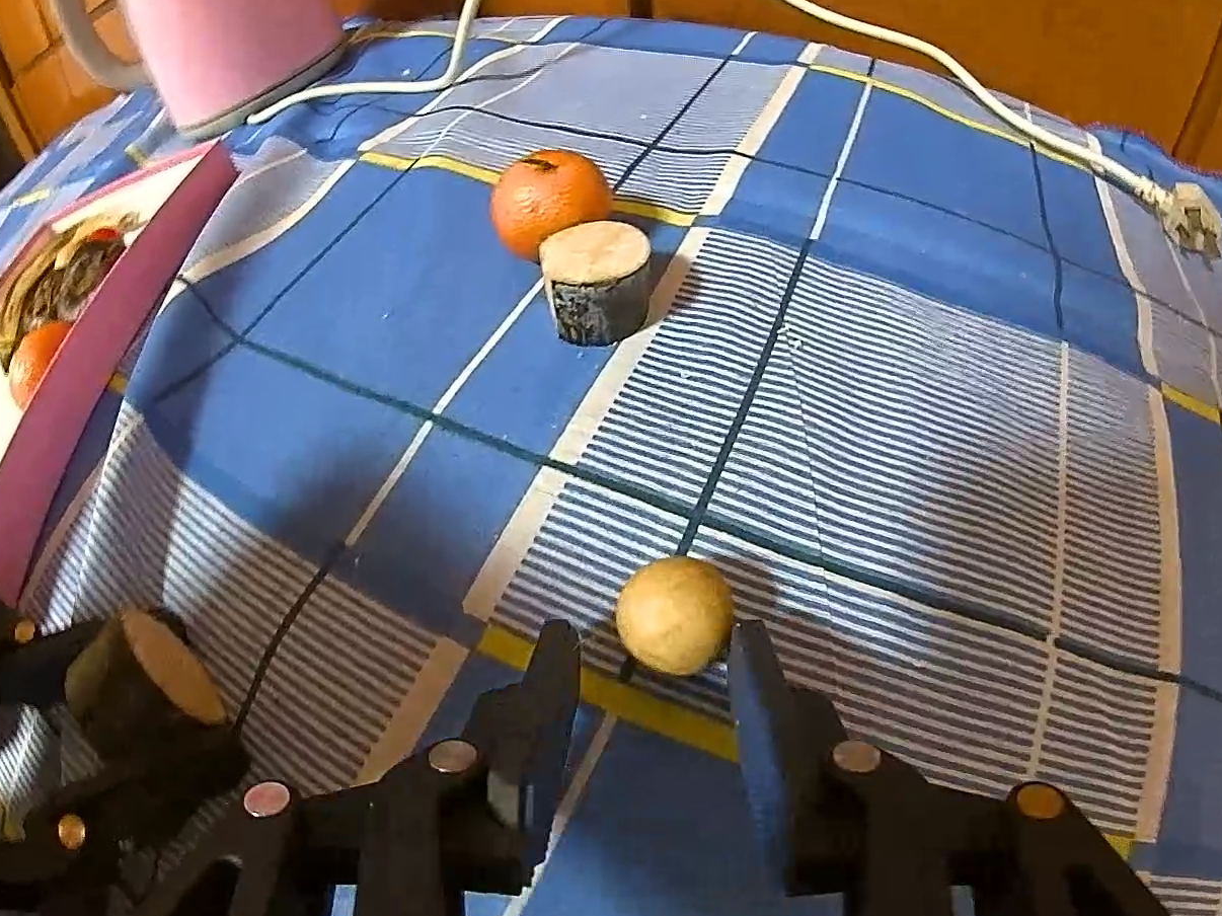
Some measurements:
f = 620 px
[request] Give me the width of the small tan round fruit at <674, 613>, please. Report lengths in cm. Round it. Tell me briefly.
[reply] The small tan round fruit at <674, 613>: about 2 centimeters.
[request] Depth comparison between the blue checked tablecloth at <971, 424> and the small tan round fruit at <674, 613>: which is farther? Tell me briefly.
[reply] The blue checked tablecloth.
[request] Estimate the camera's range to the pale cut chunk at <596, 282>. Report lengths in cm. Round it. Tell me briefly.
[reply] The camera is 16 centimeters from the pale cut chunk at <596, 282>.
